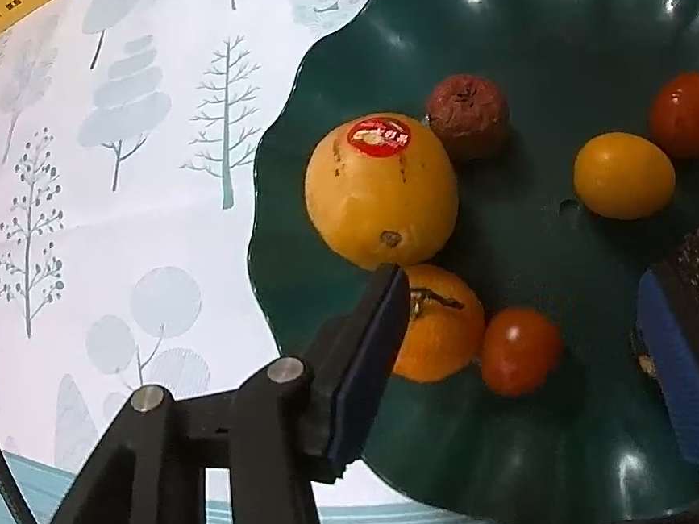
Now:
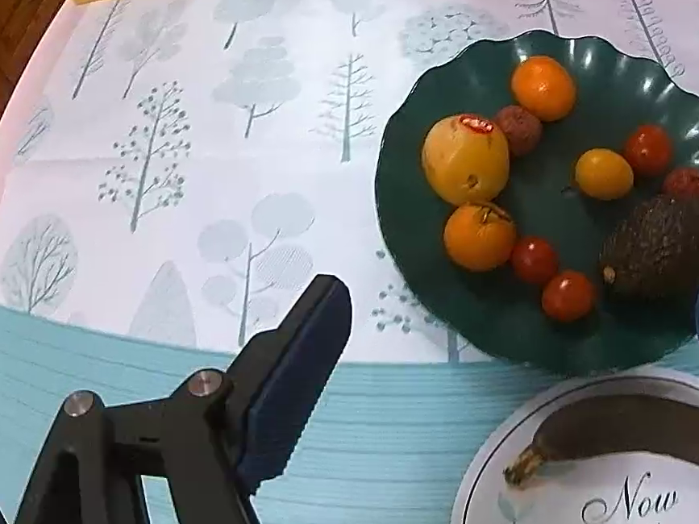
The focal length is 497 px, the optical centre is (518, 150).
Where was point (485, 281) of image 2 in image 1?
[447, 392]
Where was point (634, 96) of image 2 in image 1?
[655, 23]
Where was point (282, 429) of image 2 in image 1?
on the gripper
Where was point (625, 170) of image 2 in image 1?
[656, 163]
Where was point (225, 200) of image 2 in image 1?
[103, 286]
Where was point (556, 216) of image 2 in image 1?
[553, 255]
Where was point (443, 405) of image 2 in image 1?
out of view
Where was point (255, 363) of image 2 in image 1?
on the gripper
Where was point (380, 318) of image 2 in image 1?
hidden
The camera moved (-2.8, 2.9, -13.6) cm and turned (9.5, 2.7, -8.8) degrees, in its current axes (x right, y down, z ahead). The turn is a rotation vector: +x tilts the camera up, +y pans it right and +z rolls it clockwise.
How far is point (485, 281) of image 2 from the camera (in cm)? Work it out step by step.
In image 1: (447, 392)
Lens distortion: too large to triangulate
Depth ≈ 28.1 cm
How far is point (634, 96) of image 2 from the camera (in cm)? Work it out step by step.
In image 1: (655, 23)
Lens distortion: too large to triangulate
Depth ≈ 36.3 cm
